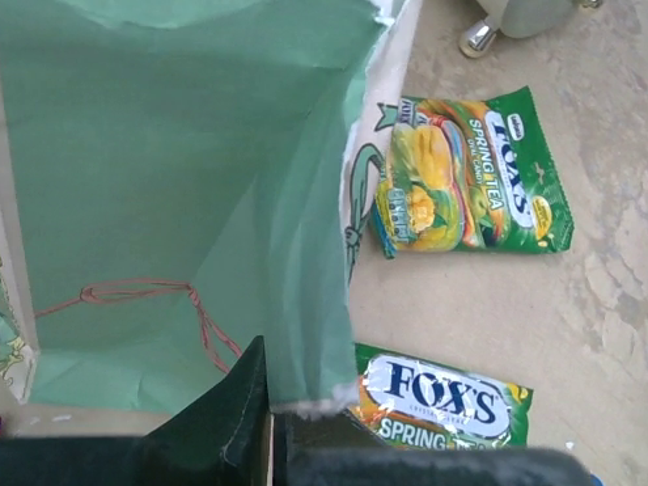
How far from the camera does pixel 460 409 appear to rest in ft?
1.008

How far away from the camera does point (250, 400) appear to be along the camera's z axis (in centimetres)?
9.3

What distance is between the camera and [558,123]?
0.450 metres

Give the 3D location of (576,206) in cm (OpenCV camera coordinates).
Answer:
(20.5, -3.0, 42.1)

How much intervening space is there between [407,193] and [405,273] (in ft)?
0.185

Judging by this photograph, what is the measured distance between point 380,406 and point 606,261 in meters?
0.239

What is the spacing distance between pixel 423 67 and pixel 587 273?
211mm

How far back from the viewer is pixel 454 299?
36.0cm

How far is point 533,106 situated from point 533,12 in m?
0.070

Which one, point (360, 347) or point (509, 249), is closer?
point (360, 347)

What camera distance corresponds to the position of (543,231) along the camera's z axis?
1.267 feet

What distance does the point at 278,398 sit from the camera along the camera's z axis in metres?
0.095

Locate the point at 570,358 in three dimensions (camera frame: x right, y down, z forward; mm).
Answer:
(176, 83, 368)

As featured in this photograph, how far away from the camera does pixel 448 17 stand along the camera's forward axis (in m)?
0.463

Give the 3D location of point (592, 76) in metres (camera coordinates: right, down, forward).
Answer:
(0.249, -0.154, 0.485)

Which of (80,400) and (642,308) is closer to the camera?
(80,400)

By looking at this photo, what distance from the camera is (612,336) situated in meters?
0.384

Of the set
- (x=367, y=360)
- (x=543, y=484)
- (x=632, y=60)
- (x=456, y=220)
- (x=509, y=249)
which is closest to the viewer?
(x=543, y=484)

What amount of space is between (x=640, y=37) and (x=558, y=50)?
11.1cm

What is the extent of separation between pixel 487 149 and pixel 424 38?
0.426ft

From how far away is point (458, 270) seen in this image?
0.369 metres

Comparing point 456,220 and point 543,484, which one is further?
point 456,220

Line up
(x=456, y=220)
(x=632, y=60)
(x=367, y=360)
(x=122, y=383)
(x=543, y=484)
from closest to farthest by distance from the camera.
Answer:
(x=543, y=484), (x=122, y=383), (x=367, y=360), (x=456, y=220), (x=632, y=60)
